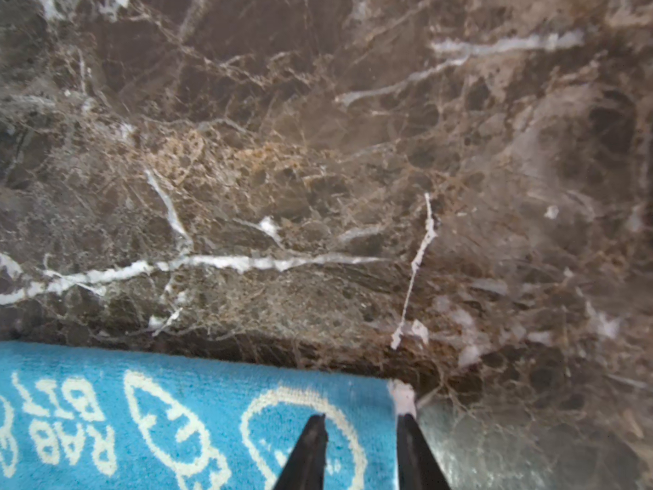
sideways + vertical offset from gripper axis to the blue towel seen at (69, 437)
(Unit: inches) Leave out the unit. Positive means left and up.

[5.4, -2.0]

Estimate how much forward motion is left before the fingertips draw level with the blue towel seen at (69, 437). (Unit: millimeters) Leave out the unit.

34

